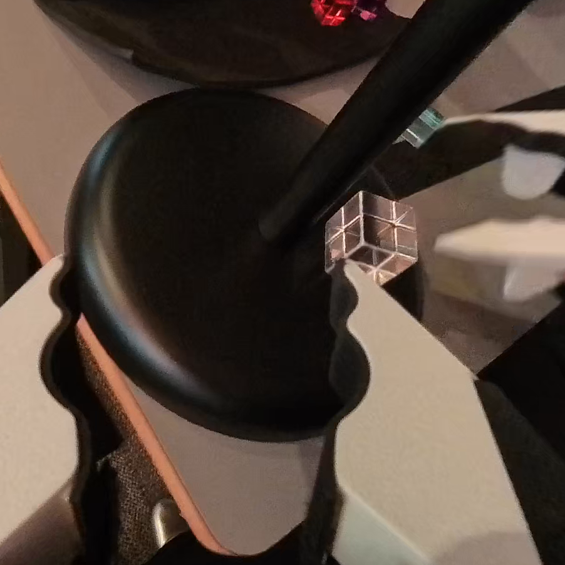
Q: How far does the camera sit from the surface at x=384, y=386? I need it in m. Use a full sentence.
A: Measured from the camera, the surface at x=384, y=386 is 0.093 metres away.
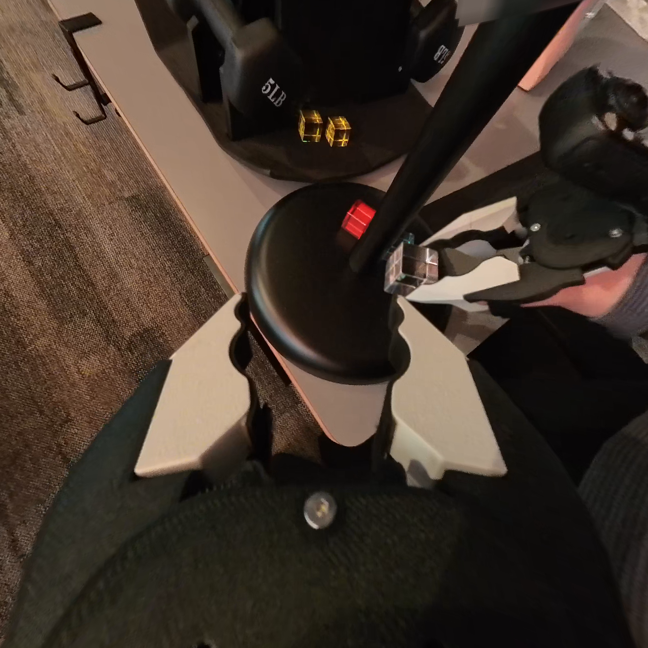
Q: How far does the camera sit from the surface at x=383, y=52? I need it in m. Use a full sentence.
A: Measured from the camera, the surface at x=383, y=52 is 0.358 metres away.
